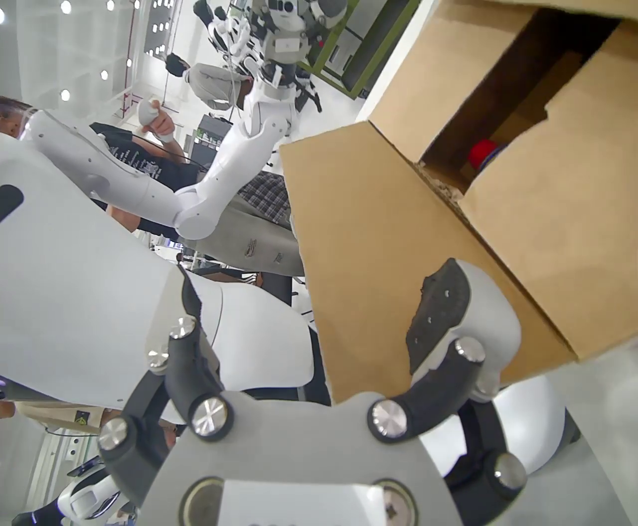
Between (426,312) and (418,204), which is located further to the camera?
(418,204)

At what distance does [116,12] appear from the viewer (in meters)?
3.746

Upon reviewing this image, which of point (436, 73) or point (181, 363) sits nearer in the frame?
point (181, 363)

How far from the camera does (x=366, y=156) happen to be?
0.239m

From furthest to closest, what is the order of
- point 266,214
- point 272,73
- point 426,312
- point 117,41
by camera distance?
1. point 117,41
2. point 266,214
3. point 272,73
4. point 426,312

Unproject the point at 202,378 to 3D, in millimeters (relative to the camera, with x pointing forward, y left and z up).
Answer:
(70, 31, -37)

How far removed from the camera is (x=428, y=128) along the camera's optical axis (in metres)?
0.209

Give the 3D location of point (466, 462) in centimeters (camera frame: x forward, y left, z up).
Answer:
(6.1, -4.5, -5.8)

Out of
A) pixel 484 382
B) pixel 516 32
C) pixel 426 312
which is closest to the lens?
pixel 484 382

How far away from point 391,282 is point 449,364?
0.297 ft

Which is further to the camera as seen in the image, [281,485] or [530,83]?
[530,83]

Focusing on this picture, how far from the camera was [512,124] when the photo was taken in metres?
0.238

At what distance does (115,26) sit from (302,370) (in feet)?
21.377

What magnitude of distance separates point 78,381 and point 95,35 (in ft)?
19.923

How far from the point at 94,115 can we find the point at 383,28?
5488 mm

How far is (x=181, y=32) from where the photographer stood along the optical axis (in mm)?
3907

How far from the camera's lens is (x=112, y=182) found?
44.7cm

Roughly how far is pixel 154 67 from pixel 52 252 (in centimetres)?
617.3

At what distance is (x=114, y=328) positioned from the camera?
0.848 feet

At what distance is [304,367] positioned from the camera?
0.391 meters

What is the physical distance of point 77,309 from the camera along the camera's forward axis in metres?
0.237

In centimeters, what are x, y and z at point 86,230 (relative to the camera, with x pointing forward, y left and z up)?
(27.5, 26.2, 2.8)

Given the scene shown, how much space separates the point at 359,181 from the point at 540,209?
5.24 inches
